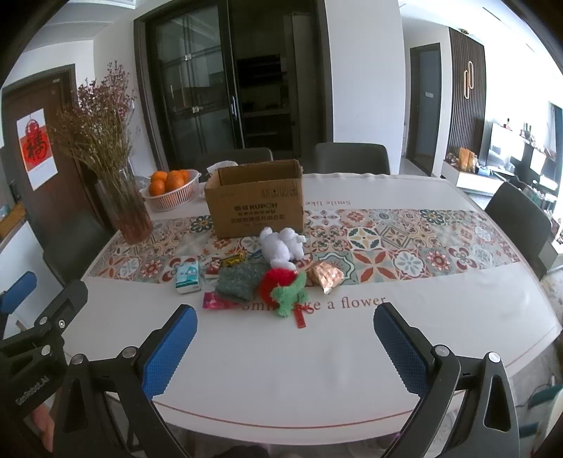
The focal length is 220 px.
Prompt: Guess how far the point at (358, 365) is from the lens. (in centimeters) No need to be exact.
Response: approximately 29 cm

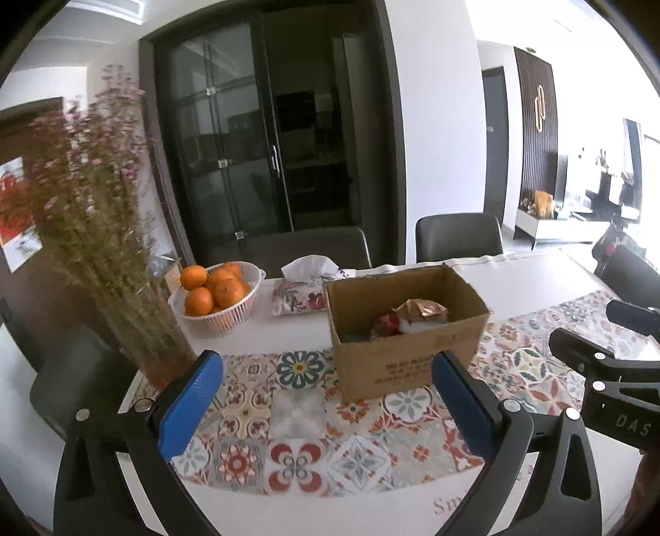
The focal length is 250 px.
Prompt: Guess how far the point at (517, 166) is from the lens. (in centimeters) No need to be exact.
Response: approximately 206 cm

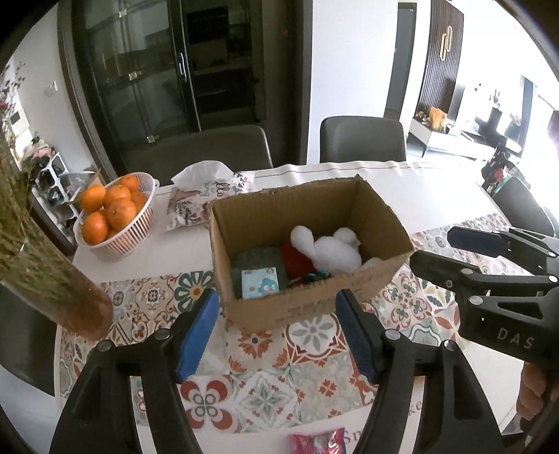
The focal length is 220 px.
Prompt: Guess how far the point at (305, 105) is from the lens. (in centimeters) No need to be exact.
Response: approximately 119 cm

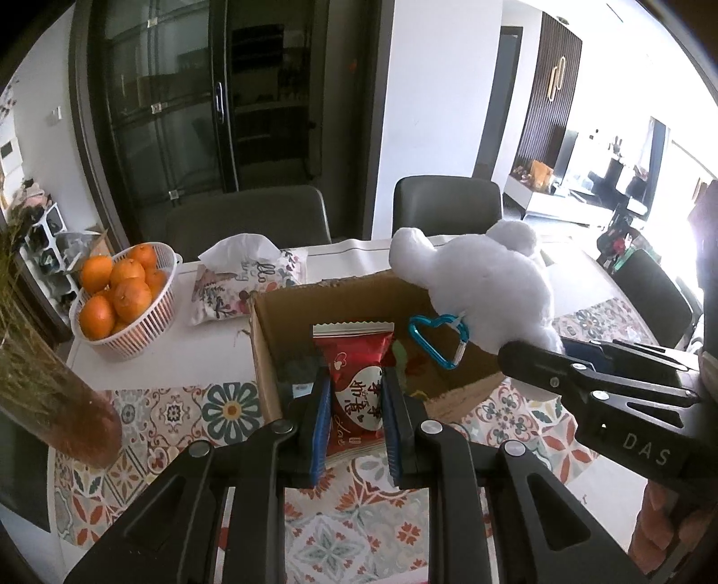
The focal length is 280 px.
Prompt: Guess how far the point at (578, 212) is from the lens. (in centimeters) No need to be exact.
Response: approximately 227 cm

